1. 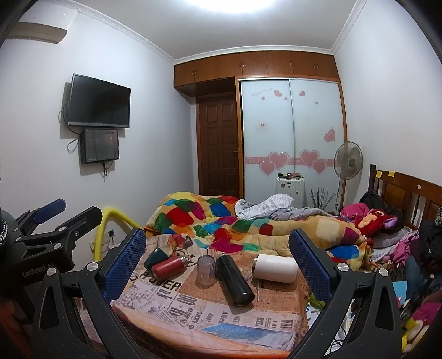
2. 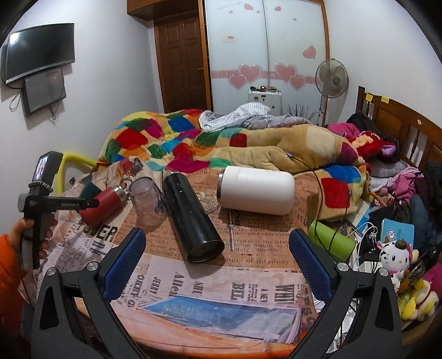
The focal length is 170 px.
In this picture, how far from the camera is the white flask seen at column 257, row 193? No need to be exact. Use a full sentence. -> Looking through the camera, the white flask seen at column 257, row 193 is about 29 centimetres away.
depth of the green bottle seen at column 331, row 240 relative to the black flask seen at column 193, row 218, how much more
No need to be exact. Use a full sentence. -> In this image, the green bottle seen at column 331, row 240 is behind the black flask seen at column 193, row 218 by roughly 11 centimetres.
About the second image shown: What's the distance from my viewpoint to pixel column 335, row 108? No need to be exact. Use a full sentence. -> Pixel column 335, row 108 sits 152 centimetres from the camera.
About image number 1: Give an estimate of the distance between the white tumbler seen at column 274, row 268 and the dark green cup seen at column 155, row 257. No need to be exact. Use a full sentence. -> The direct distance between the white tumbler seen at column 274, row 268 and the dark green cup seen at column 155, row 257 works out to 41 centimetres.
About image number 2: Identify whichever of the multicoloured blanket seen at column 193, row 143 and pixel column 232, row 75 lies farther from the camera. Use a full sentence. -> From the camera's viewpoint, the farther of the multicoloured blanket seen at column 193, row 143 and pixel column 232, row 75 is pixel column 232, row 75.
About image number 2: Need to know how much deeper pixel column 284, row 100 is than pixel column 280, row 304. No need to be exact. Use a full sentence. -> With pixel column 280, row 304 set to zero depth, pixel column 284, row 100 sits at 164 centimetres.
